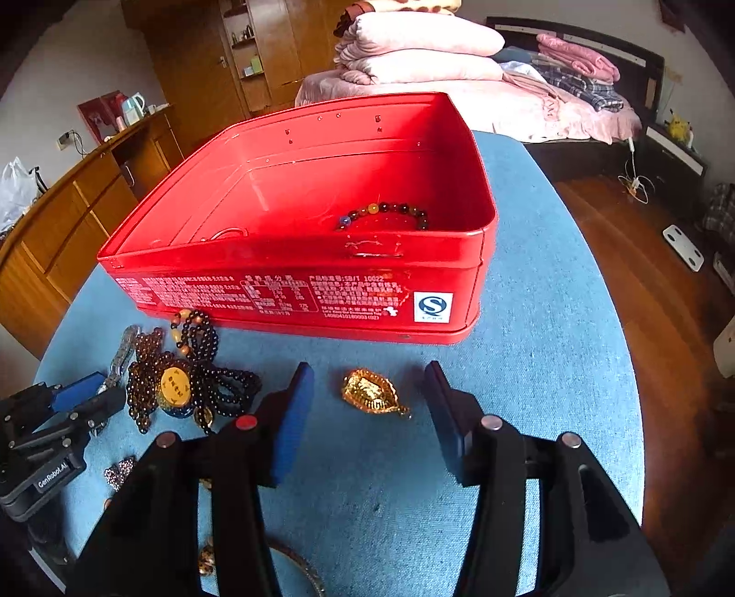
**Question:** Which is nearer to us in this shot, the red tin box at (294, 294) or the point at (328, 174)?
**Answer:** red tin box at (294, 294)

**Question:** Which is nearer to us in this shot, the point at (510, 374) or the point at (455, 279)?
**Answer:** point at (455, 279)

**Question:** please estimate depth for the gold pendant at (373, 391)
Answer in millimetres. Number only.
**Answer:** 115

